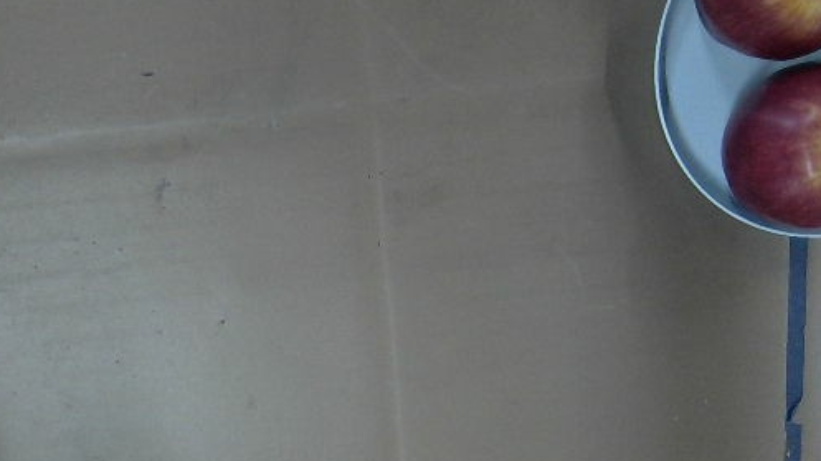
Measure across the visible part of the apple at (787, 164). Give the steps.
Actual size ≈ 7.4 cm
Opposite edges: (787, 68), (787, 225)
Size in pixels = 225 - 68 = 157 px
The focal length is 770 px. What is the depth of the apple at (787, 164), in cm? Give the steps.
Distance from the camera = focal length * actual size / size in pixels = 770 * 7.4 / 157 = 36.3 cm
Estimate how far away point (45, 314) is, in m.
0.445
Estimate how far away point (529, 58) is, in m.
0.411
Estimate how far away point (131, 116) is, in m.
0.421
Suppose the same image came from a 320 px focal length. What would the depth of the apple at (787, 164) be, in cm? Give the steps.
Distance from the camera = focal length * actual size / size in pixels = 320 * 7.4 / 157 = 15.1 cm
